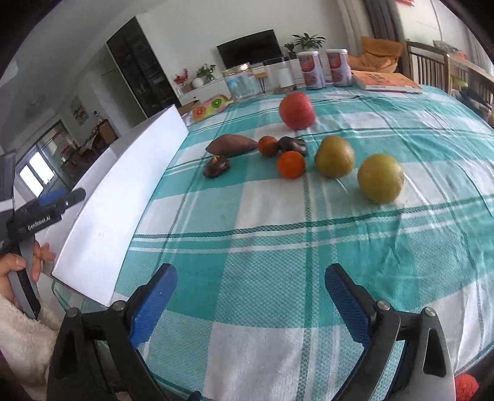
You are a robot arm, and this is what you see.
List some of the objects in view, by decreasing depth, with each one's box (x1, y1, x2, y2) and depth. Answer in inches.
green potted plant: [196, 64, 216, 83]; 90.3 in
clear glass jar: [223, 63, 262, 101]; 18.6 in
clear glass jar: [265, 58, 297, 94]; 17.8 in
red and white canister: [297, 51, 326, 90]; 15.9 in
red and white canister: [326, 49, 352, 86]; 15.0 in
brown sweet potato: [206, 134, 257, 158]; 11.7 in
dark brown mushroom: [203, 155, 230, 178]; 10.9 in
red apple: [279, 92, 316, 130]; 10.5 in
small orange fruit: [258, 136, 278, 157]; 10.1 in
dark brown mushroom: [278, 136, 307, 155]; 9.2 in
small orange fruit: [277, 151, 305, 179]; 8.6 in
white box: [43, 106, 188, 306]; 7.3 in
yellow-green round fruit: [315, 135, 354, 178]; 7.2 in
yellow-green round fruit: [357, 154, 404, 204]; 5.5 in

